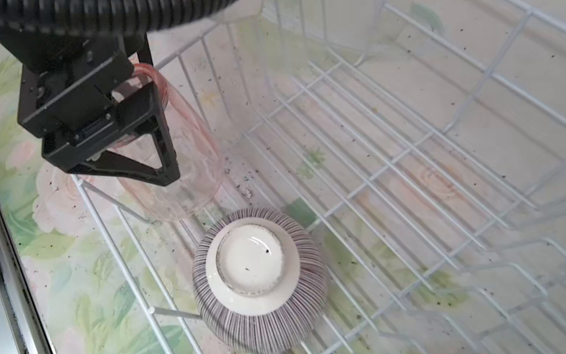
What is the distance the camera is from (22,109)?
162mm

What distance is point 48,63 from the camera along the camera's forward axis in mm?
164

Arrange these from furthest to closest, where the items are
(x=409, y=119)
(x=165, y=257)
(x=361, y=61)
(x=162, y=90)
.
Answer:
(x=361, y=61), (x=409, y=119), (x=165, y=257), (x=162, y=90)

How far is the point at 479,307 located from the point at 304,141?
0.641ft

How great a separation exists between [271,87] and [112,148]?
24.9 cm

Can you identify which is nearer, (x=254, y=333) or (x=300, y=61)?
(x=254, y=333)

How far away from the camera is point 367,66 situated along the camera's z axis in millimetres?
442

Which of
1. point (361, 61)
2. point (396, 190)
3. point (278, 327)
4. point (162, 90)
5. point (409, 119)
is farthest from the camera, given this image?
point (361, 61)

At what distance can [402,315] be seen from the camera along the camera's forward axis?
33.2 cm

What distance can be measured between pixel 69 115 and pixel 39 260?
0.263 meters

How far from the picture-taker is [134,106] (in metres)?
0.183

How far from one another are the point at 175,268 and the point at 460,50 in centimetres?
35.5

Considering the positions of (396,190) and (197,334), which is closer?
(197,334)

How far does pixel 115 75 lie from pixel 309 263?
18.6 centimetres

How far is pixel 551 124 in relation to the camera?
40.7 cm

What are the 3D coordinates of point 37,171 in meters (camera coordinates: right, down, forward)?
(-0.295, -0.007, 0.393)

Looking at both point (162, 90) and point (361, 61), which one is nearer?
point (162, 90)

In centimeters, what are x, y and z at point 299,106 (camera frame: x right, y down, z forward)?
(1.3, -6.9, 42.1)

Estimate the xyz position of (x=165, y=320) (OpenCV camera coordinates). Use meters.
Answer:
(-0.108, 0.125, 0.324)

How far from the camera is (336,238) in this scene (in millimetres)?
358

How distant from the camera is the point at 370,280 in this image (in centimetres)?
34.3

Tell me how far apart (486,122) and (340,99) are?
129 millimetres

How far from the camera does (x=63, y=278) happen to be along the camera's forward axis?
0.338 metres
